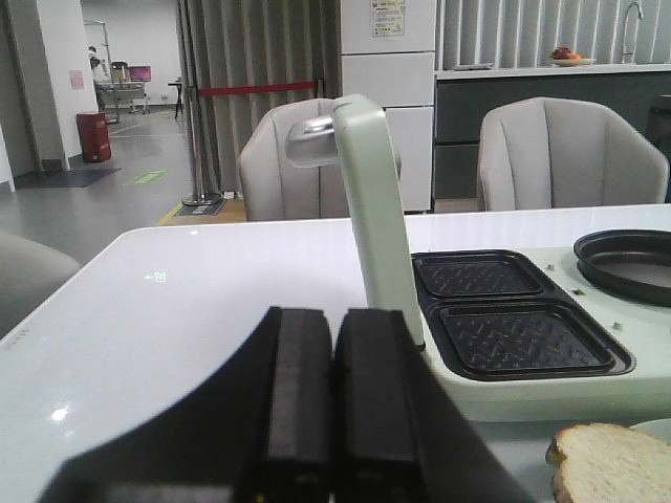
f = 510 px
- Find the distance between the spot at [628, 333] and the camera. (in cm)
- about 41.2 centimeters
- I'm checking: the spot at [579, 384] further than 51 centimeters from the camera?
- nope
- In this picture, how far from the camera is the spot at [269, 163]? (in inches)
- about 61.4 inches
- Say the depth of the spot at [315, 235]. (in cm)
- about 85.6 centimeters
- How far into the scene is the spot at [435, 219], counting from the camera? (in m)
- about 0.909 meters
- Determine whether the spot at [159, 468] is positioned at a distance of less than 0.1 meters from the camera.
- yep
